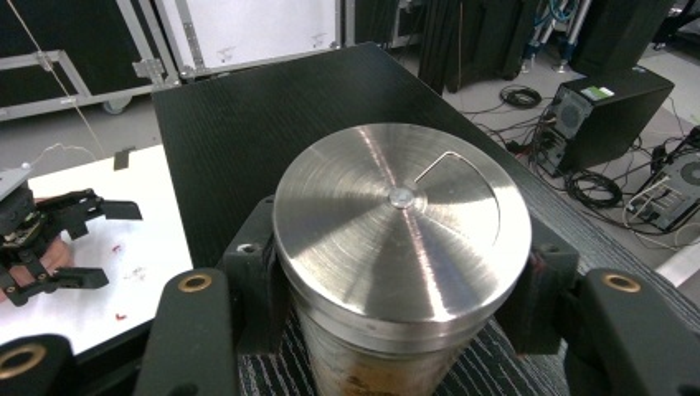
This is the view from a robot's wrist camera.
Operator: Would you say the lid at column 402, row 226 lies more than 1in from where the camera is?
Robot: Yes.
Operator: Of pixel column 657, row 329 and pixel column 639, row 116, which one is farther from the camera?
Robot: Pixel column 639, row 116.
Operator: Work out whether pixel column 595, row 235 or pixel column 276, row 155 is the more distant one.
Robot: Pixel column 276, row 155.
